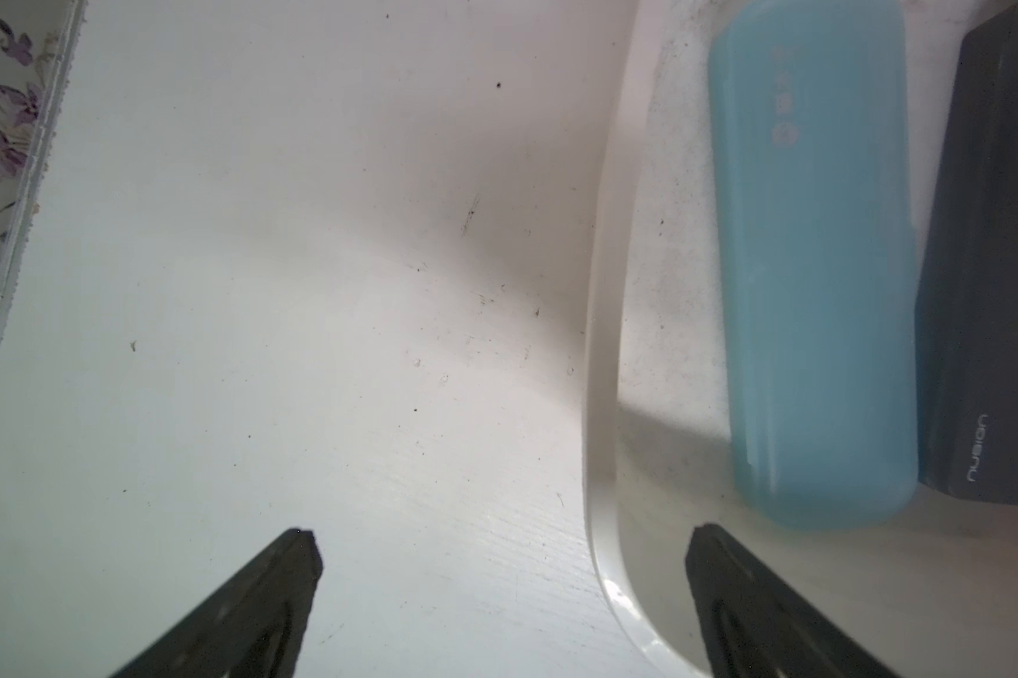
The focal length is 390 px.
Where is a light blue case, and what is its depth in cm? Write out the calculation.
Location: (806, 74)
Edges: (721, 259), (915, 248)
Apparent size = √((915 - 721)² + (259 - 248)²) = 194 px
Real size ≈ 8.2 cm
Depth = focal length × real size / apparent size = 390 × 8.2 / 194 = 16.5 cm
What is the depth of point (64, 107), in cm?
17.7
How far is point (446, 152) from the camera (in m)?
0.180
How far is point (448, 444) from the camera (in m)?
0.189
